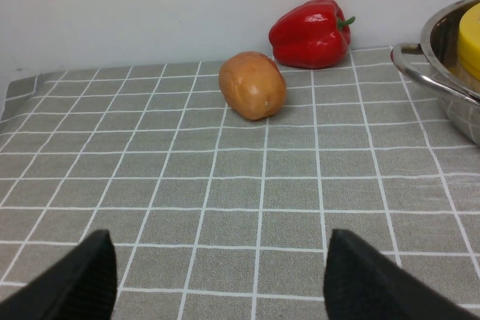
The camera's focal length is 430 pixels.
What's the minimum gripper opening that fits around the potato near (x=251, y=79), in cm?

Approx. 5.5 centimetres

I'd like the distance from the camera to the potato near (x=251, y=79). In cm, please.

Approx. 39.0 centimetres

